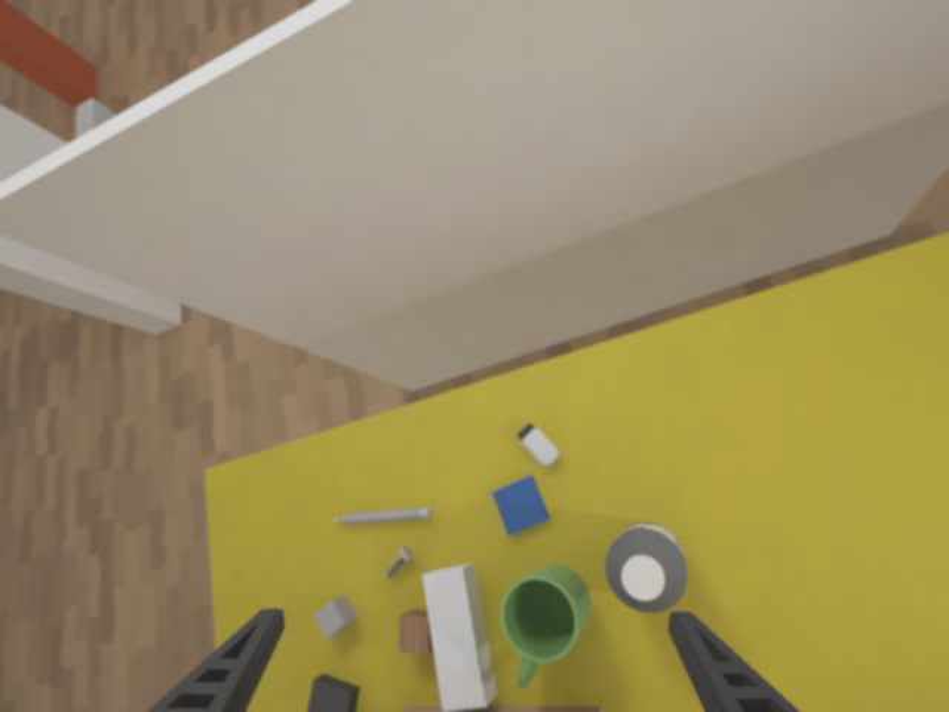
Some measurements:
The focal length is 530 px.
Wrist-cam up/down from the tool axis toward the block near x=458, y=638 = down
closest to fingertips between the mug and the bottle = the bottle
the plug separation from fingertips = 43.2 centimetres
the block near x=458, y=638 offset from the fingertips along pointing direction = 32.0 centimetres
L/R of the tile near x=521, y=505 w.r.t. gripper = right
